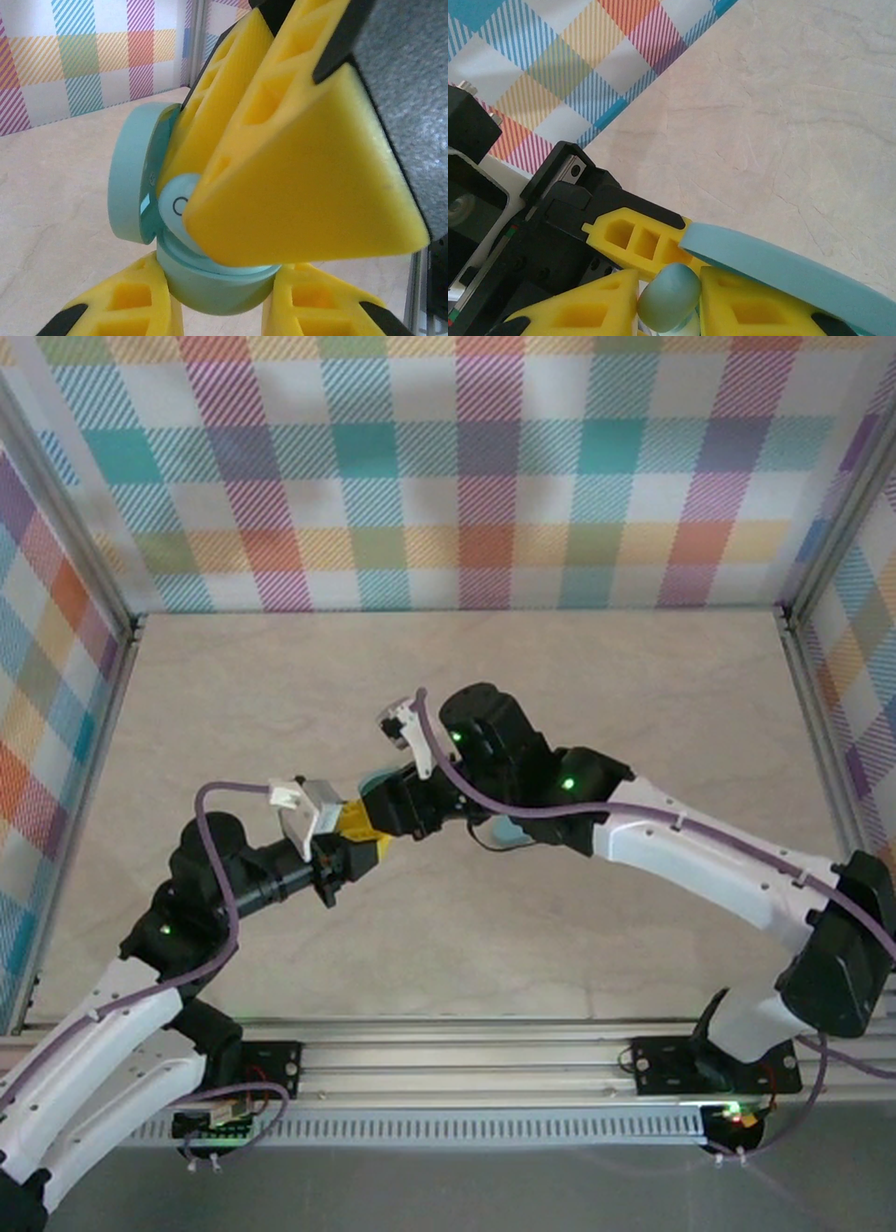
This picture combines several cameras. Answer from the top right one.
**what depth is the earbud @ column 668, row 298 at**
8.0 centimeters

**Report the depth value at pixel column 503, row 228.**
12.3 centimeters

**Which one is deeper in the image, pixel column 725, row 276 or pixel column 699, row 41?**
pixel column 699, row 41

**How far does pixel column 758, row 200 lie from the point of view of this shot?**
37.2 centimeters

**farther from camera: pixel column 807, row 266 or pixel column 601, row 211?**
pixel column 601, row 211

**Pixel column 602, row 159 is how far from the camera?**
55.7 centimeters

